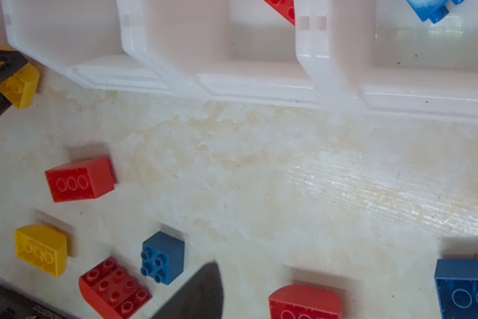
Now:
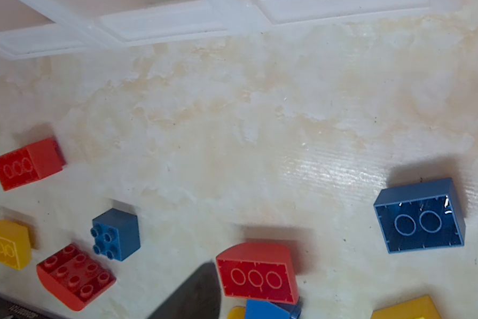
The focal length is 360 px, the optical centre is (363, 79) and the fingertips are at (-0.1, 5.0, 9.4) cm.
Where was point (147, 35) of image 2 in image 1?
[237, 94]
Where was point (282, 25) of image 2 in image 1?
[375, 111]
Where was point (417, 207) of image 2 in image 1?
[476, 285]
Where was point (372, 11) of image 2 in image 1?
[463, 116]
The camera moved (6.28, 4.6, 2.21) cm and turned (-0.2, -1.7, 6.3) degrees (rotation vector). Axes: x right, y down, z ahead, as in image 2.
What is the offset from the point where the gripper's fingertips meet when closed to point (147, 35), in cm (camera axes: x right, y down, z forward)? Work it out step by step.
Match in image 1: (237, 94)
Lens distortion: small
Corrected for the turn = (237, 94) rotated by (0.2, 1.7, -6.3) degrees = (251, 106)
Shift in x = 251 - 147 = 104 px
Pixels from centre = 251 - 363 = -112 px
Depth = (focal length * move right - pixels from centre * move ahead) / shift = (360 * 6.28 - (-112) * 2.21) / 104 = (2260.8 - (-247.52)) / 104 = 2508.32 / 104 = 24.1 cm
Right of the camera: about -14.6 cm
Down from the camera: about -2.7 cm
Offset = (right, down, depth) - fingertips = (-14.6, -2.7, 24.1) - (-0.1, 5.0, 9.4) = (-14.5, -7.7, 14.7) cm
Between the fingers? no
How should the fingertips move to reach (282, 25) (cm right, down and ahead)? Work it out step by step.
Match in image 1: (375, 111)
Lens distortion: small
Corrected for the turn = (375, 111) rotated by (0.2, 1.7, -6.3) degrees = (389, 108)
Shift in x = 389 - 282 = 107 px
Pixels from centre = 389 - 363 = 26 px
Depth = (focal length * move right - pixels from centre * move ahead) / shift = (360 * 6.28 - 26 * 2.21) / 107 = (2260.8 - 57.46) / 107 = 2203.34 / 107 = 20.6 cm
Right of the camera: about -4.7 cm
Down from the camera: about -2.9 cm
Offset = (right, down, depth) - fingertips = (-4.7, -2.9, 20.6) - (-0.1, 5.0, 9.4) = (-4.6, -7.9, 11.2) cm
Between the fingers? no
